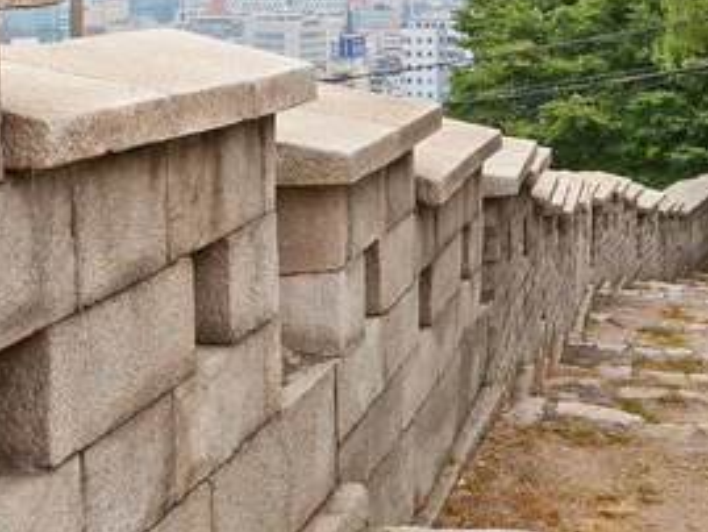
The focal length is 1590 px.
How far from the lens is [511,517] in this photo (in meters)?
7.04

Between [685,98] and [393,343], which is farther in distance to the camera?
[685,98]

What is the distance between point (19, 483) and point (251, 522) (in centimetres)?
136

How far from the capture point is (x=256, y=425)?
439 centimetres

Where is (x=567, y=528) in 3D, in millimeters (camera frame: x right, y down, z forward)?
(918, 1129, 6853)

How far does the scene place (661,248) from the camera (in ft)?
69.9

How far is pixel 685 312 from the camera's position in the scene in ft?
51.8

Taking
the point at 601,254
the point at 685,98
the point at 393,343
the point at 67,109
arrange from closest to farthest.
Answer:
the point at 67,109
the point at 393,343
the point at 601,254
the point at 685,98

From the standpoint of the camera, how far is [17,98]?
3.10 metres

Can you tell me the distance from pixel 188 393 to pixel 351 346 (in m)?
1.59

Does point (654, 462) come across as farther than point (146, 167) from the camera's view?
Yes

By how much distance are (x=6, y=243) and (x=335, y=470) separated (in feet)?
8.26

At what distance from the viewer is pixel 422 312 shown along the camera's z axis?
6.84 metres

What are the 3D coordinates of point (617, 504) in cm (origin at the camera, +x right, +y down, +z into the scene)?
(120, 109, 728)

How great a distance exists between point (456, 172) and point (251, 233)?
2630mm

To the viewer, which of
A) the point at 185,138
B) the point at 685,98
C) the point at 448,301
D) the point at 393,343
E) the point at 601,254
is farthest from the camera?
the point at 685,98

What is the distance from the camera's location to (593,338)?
13.6 m

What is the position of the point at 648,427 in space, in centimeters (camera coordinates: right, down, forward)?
(164, 90, 888)

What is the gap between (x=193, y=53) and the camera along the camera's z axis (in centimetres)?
425

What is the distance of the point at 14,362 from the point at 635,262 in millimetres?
16578

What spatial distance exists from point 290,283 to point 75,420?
6.35 ft

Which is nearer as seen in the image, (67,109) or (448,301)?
(67,109)

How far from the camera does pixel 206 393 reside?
3961mm
